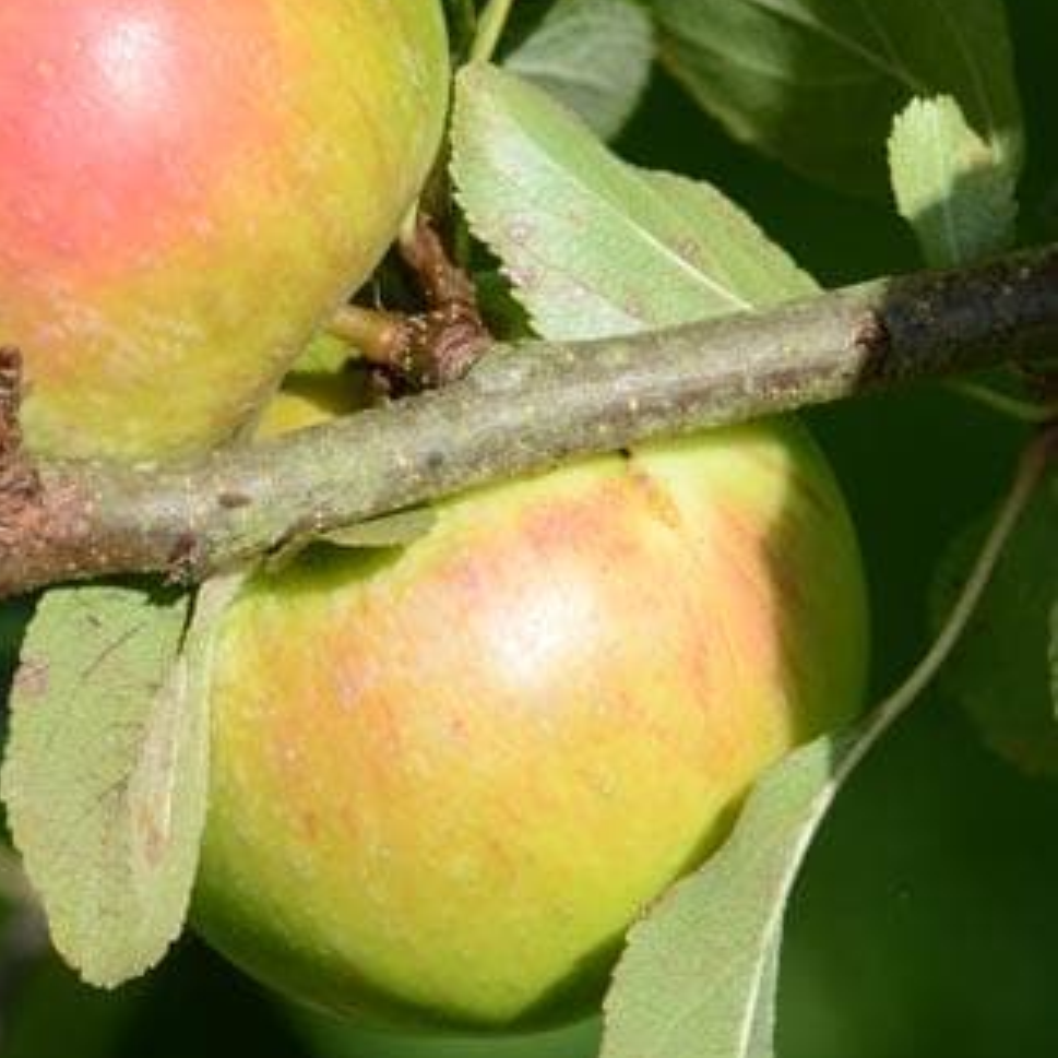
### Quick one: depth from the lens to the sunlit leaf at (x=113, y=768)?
447 mm.

